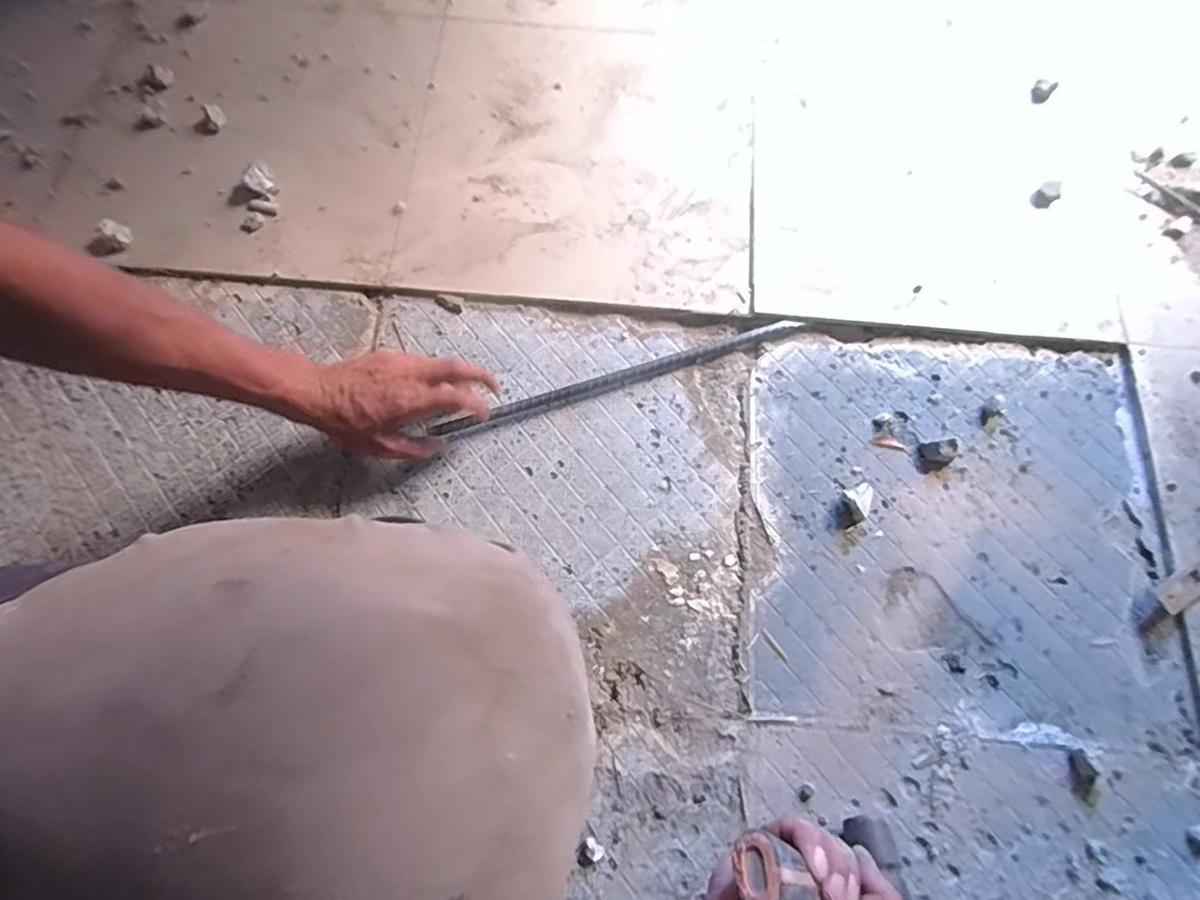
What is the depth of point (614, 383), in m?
0.598
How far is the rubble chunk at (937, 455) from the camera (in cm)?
58.5
